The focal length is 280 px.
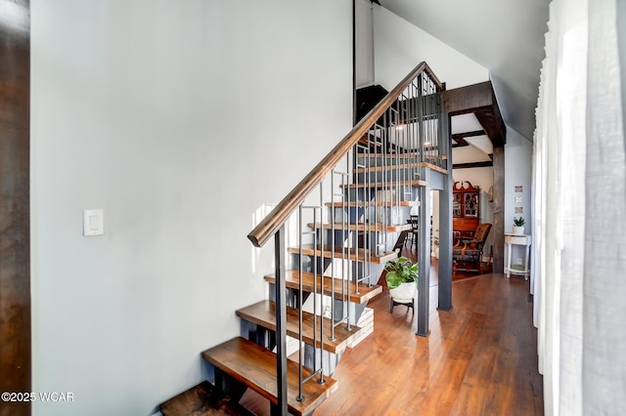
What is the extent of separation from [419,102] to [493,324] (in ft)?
8.56

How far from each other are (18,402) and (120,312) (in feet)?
1.44

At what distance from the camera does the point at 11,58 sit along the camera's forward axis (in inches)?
42.1

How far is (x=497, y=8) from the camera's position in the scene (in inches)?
84.3

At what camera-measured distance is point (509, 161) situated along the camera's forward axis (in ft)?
18.2

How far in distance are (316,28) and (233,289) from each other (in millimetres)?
2528

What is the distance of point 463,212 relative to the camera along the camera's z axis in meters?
7.06

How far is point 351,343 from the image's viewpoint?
5.04 feet

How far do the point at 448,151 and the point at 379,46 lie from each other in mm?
2207

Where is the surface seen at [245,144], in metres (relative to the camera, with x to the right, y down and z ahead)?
(-0.50, -0.47, 2.02)

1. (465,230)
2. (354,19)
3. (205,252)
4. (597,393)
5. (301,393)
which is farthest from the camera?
(465,230)

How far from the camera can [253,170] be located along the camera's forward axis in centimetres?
208

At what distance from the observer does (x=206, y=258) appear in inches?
70.2

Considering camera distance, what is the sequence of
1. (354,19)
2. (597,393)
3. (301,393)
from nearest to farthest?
(597,393) → (301,393) → (354,19)

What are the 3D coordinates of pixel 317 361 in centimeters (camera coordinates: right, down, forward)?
(3, 92, 166)

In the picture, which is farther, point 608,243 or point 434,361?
point 434,361

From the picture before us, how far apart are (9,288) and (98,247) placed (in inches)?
12.8

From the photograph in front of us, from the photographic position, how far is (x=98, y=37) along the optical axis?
1.33 meters

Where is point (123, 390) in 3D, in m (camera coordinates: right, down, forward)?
(-0.97, 0.93, 1.41)

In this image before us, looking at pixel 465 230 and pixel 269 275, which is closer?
pixel 269 275

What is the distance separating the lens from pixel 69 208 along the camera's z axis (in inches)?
49.4

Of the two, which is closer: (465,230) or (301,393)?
(301,393)

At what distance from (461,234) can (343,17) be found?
580 centimetres
